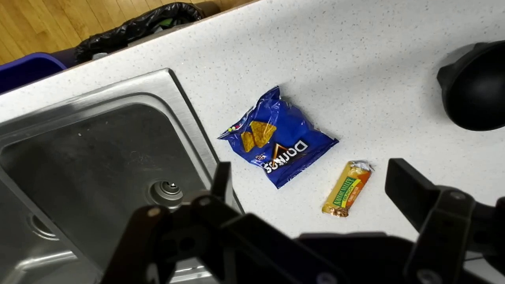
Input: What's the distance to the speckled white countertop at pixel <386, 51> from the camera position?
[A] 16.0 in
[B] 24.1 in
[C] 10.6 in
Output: A
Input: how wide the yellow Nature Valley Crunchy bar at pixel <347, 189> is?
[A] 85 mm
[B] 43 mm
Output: B
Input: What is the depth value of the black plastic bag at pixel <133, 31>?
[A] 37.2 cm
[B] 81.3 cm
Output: B
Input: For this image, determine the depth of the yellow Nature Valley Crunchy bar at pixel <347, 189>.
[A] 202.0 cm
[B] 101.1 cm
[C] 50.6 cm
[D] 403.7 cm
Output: C
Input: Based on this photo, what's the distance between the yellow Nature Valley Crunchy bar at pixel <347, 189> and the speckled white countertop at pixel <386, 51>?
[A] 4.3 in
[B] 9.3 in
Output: B
